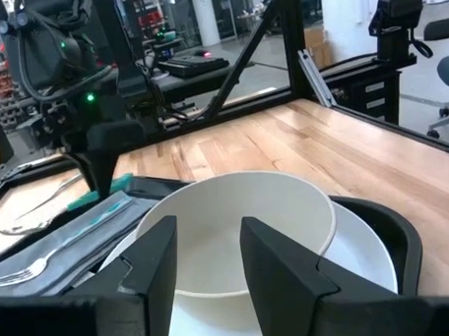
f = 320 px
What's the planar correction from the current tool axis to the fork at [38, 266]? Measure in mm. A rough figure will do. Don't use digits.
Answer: one hundred ninety-one millimetres to the left, one hundred ninety-three millimetres down
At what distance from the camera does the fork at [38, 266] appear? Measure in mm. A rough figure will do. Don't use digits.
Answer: four hundred three millimetres
